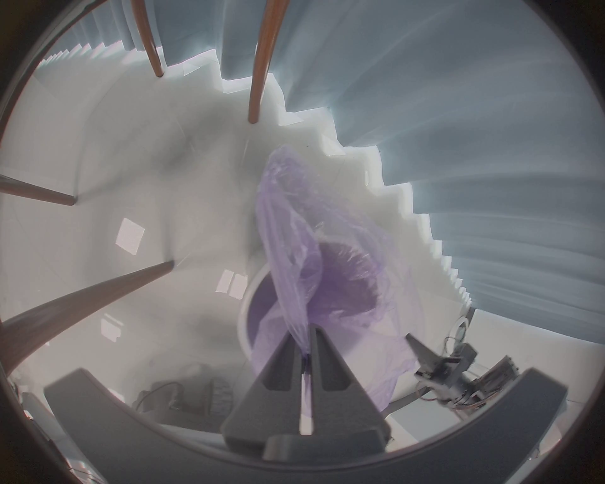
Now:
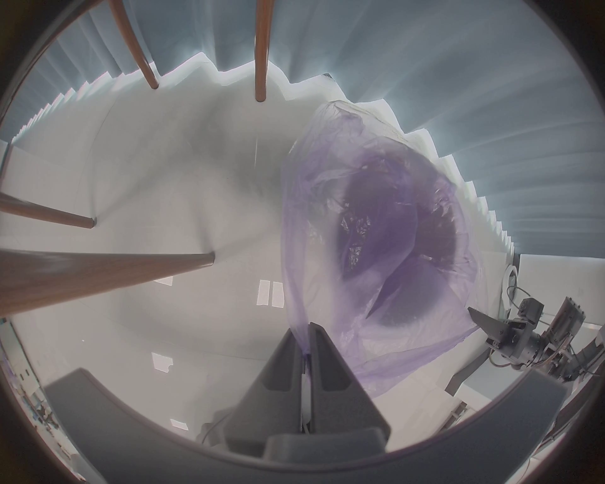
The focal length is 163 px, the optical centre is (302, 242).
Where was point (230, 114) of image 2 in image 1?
[220, 128]
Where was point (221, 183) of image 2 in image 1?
[194, 199]
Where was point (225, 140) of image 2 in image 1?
[208, 155]
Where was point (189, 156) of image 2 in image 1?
[171, 163]
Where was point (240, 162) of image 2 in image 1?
[216, 182]
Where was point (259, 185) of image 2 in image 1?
[227, 209]
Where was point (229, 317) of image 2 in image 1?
[178, 318]
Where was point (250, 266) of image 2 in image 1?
[204, 280]
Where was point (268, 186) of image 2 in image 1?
[236, 212]
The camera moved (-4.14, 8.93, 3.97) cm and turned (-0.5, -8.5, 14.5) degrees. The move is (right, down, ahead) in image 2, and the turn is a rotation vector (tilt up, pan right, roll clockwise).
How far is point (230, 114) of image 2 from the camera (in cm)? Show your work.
Match in image 1: (220, 128)
Lens distortion: too large to triangulate
Depth ≈ 33.2 cm
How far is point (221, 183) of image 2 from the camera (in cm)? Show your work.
Match in image 1: (194, 199)
Lens distortion: too large to triangulate
Depth ≈ 33.6 cm
